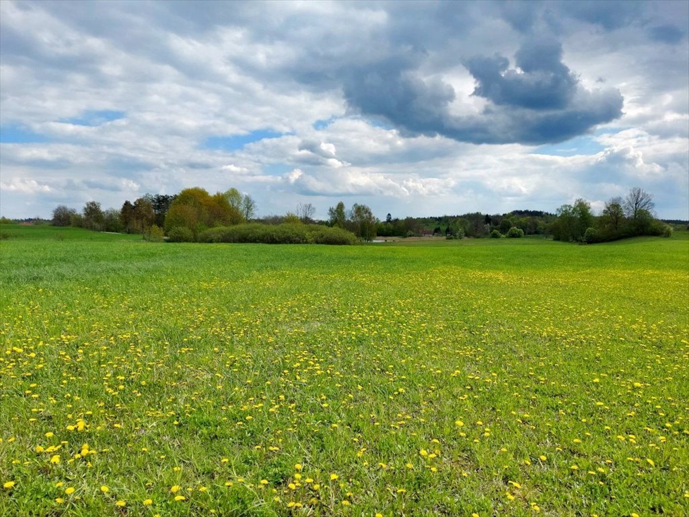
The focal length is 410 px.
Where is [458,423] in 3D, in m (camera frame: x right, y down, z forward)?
(1.61, 2.34, 5.83)

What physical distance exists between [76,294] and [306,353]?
33.7 ft

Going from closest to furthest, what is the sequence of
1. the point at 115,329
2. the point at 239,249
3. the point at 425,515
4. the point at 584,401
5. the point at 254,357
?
1. the point at 425,515
2. the point at 584,401
3. the point at 254,357
4. the point at 115,329
5. the point at 239,249

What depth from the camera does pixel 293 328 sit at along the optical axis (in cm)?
1095

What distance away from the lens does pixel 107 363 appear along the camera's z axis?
7.80m

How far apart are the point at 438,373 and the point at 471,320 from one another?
5.10 metres

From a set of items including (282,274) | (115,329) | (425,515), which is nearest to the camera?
(425,515)

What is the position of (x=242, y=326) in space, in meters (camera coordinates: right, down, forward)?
(-2.75, 1.82, 11.10)

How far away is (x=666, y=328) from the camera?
12.0m

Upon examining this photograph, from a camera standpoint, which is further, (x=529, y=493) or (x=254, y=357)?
(x=254, y=357)

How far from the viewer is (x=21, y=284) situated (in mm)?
16266

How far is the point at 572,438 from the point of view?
5.62 metres

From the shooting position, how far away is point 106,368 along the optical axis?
752 cm

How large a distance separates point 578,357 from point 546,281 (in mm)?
14819

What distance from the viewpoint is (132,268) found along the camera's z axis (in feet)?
73.0

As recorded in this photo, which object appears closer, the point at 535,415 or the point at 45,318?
the point at 535,415

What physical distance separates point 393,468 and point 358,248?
46.4 metres

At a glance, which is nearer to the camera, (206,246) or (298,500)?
(298,500)

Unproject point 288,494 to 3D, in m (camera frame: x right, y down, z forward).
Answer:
(-0.60, 2.52, 4.41)

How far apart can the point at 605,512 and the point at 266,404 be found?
14.7ft

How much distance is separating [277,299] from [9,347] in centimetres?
804

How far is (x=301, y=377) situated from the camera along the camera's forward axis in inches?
294

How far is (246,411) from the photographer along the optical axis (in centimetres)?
612
